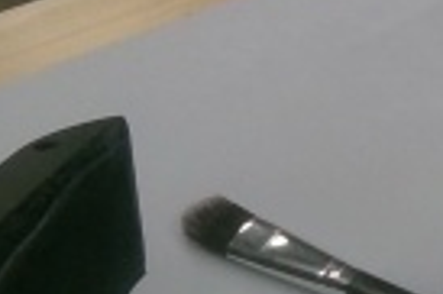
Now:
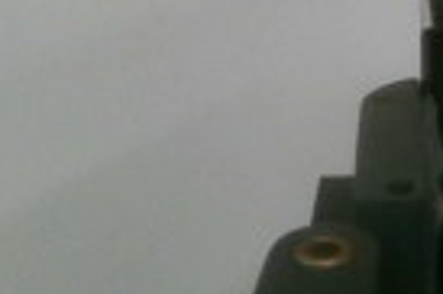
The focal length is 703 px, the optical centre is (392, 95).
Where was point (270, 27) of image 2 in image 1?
[259, 149]
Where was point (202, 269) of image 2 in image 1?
out of view
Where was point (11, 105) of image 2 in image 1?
hidden
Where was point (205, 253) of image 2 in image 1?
out of view
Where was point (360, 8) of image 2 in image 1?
[333, 123]
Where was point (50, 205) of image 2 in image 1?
out of view
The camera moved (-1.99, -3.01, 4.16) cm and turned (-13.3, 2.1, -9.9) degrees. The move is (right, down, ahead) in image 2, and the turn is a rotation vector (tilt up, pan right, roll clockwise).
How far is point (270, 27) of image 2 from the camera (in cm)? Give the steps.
Match in image 1: (259, 149)
Lens distortion: small
Without the rotation = (259, 149) rotated by (13.3, -2.1, 9.9) degrees = (237, -41)
Parallax in y = -41 - 27 = -68 px
Pixels from centre = -41 - 95 = -136 px
Depth = (focal length * move down - pixels from centre * move ahead) / parallax = (703 * (-3.01) - (-136) * 4.16) / (-68) = (-2116.03 - (-565.76)) / (-68) = -1550.27 / (-68) = 22.8 cm
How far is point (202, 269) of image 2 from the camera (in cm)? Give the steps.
Match in image 1: out of view, so can't triangulate
Depth by eye: about 18.0 cm
